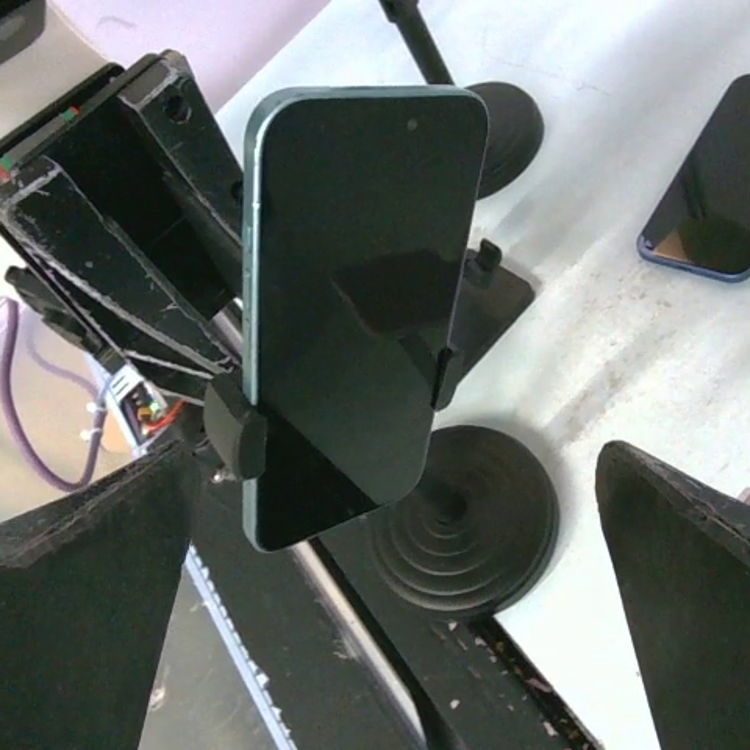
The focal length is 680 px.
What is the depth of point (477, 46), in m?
0.58
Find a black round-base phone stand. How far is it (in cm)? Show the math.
Location: (463, 538)
Edge pixels: (411, 602), (529, 450)
Size in the image = √((529 - 411)² + (602 - 450)²) = 192 px
Physical size ≈ 10.9 cm
Distance = focal length · physical size / size in the image = 680 · 10.9 / 192 = 38.6 cm
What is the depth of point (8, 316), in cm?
71.9
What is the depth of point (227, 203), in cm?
22.0
